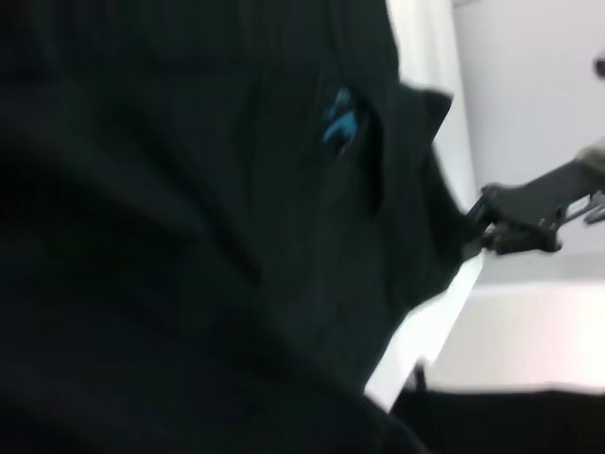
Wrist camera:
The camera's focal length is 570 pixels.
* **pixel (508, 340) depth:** 105 centimetres.
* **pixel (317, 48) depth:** 38 centimetres.
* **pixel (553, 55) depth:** 82 centimetres.
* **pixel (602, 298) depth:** 98 centimetres.
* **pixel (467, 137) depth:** 90 centimetres.
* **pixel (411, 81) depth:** 61 centimetres.
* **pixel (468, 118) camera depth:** 88 centimetres.
